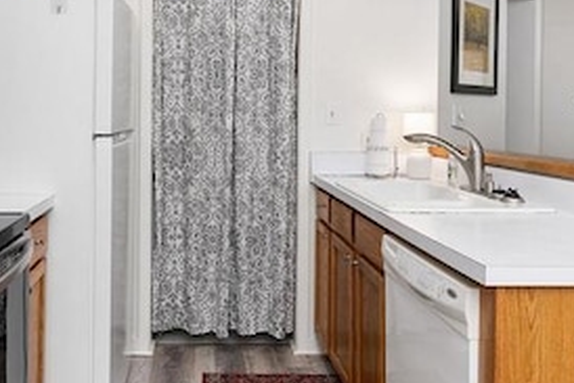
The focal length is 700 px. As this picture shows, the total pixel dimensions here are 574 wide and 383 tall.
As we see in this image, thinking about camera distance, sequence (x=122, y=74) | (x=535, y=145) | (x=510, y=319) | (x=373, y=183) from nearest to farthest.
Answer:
(x=510, y=319), (x=122, y=74), (x=373, y=183), (x=535, y=145)

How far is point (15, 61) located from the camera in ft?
7.68

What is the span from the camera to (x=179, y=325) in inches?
142

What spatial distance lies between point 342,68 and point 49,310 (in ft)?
6.07

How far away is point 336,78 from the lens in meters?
3.49

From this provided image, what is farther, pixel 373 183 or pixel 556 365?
pixel 373 183

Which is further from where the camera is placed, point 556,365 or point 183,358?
point 183,358

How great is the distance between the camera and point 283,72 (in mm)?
3518

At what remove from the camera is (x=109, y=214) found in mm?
2471

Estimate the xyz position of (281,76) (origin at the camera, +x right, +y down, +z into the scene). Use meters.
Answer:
(-0.03, -0.59, 3.52)

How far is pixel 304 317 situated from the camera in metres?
3.55

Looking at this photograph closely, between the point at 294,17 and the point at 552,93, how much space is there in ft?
7.95

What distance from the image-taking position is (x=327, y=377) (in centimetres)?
326

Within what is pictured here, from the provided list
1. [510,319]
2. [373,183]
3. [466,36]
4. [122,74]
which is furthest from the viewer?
[466,36]

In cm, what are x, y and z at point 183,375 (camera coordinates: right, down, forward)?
(-47, 81, 320)

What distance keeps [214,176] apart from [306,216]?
50cm

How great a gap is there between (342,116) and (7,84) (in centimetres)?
171

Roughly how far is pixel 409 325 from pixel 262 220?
1755 millimetres

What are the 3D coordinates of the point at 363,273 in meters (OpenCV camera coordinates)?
(0.26, 0.28, 2.56)

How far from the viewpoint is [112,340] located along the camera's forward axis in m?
2.54

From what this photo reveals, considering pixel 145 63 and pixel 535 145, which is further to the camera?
pixel 535 145

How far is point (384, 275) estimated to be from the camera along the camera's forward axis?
2253 mm

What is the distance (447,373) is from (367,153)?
1.87 meters
